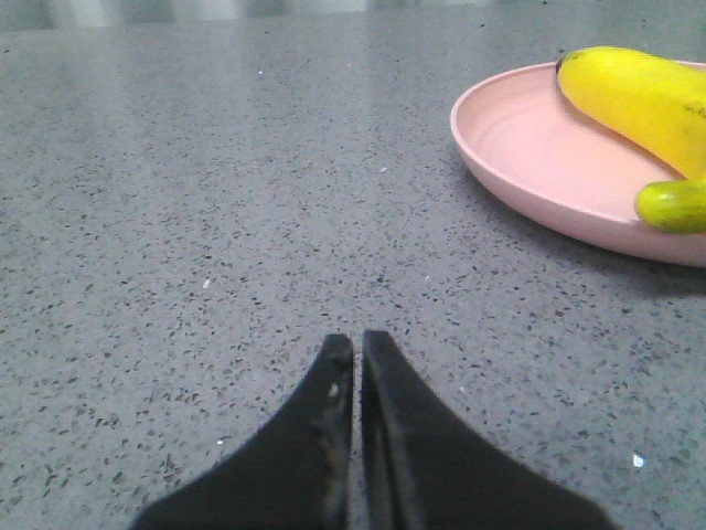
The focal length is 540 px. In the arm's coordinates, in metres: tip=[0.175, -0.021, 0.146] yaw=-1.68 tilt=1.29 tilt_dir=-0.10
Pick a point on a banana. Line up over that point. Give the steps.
Banana: pixel (645, 96)
Where the gripper would land: (348, 500)
Error right in the picture ≈ 0.142 m
Error up in the picture ≈ 0.182 m
Picture right, in the arm's axes = (cos(yaw), sin(yaw)) = (cos(-1.68), sin(-1.68)) = (-0.109, -0.994)
Picture up, in the arm's axes = (-sin(yaw), cos(yaw)) = (0.994, -0.109)
Move = error right × picture right + error up × picture up = 0.142 × (-0.109, -0.994) + 0.182 × (0.994, -0.109) = (0.165, -0.161) m
Goal = tip + move = (0.175, -0.021) + (0.165, -0.161) = (0.340, -0.182) m
Distance to move = √(0.165² + (-0.161)²) = 0.231 m
Lined up before the move (within 0.02 m)? 0.231 ≥ 0.02, so no
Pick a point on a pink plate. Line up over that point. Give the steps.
Pink plate: pixel (563, 170)
Where the gripper would land: (348, 500)
Error right in the picture ≈ 0.109 m
Error up in the picture ≈ 0.172 m
Picture right, in the arm's axes = (cos(yaw), sin(yaw)) = (cos(-1.68), sin(-1.68)) = (-0.109, -0.994)
Picture up, in the arm's axes = (-sin(yaw), cos(yaw)) = (0.994, -0.109)
Move = error right × picture right + error up × picture up = 0.109 × (-0.109, -0.994) + 0.172 × (0.994, -0.109) = (0.159, -0.127) m
Goal = tip + move = (0.175, -0.021) + (0.159, -0.127) = (0.334, -0.148) m
Distance to move = √(0.159² + (-0.127)²) = 0.203 m
Lined up before the move (within 0.02 m)? 0.203 ≥ 0.02, so no
